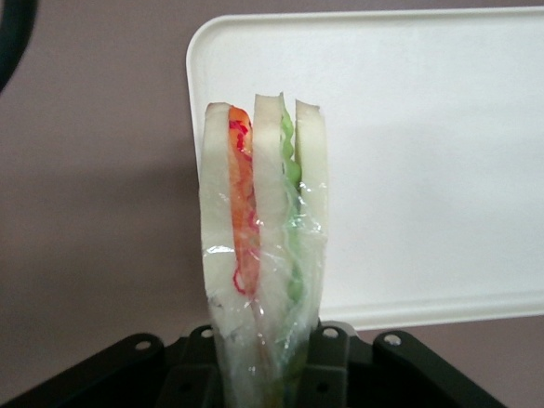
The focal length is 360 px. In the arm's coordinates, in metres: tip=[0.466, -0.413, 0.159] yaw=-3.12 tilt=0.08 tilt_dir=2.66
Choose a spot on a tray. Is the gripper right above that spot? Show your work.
Tray: at (446, 167)
Where the gripper would land: (273, 216)
Gap right in the image: about 0.148 m
Gap up in the image: about 0.040 m
Image right, in the arm's axes = (cos(yaw), sin(yaw)) = (cos(-3.12), sin(-3.12)) = (-1.000, -0.022)
Image up, in the arm's axes = (-sin(yaw), cos(yaw)) = (0.022, -1.000)
Move = gap right * image right + gap up * image up = 0.148 * (-1.000, -0.022) + 0.040 * (0.022, -1.000) = (-0.147, -0.043) m
New position = tip + move = (0.466, -0.413) + (-0.147, -0.043) = (0.319, -0.456) m
Length of the move = sqrt((-0.147)^2 + (-0.043)^2) = 0.153 m
Lined up (within 0.02 m)? 0.153 >= 0.02, so no
